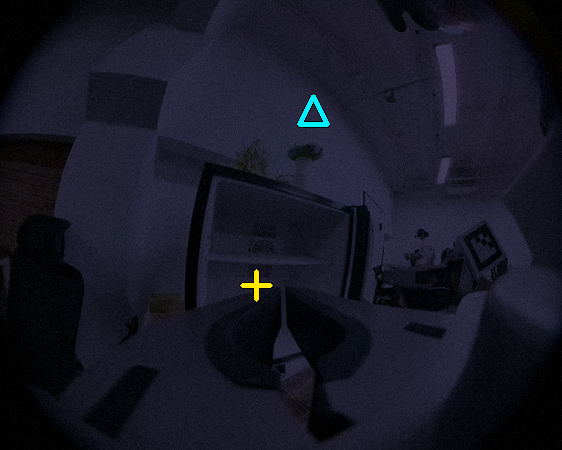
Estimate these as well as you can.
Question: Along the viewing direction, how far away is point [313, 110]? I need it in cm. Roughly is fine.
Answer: 105

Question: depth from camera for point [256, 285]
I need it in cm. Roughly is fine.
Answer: 44

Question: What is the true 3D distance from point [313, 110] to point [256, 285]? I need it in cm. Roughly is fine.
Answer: 153

